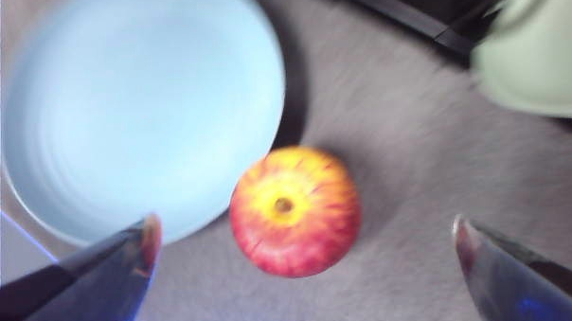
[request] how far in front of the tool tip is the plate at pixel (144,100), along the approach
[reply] 0.19 m in the pointing direction.
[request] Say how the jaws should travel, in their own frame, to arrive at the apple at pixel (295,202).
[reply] Shift 0.01 m left, 0.03 m down and 0.09 m forward.
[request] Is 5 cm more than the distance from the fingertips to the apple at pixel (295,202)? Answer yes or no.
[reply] no
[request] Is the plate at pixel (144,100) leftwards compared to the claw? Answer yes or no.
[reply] yes
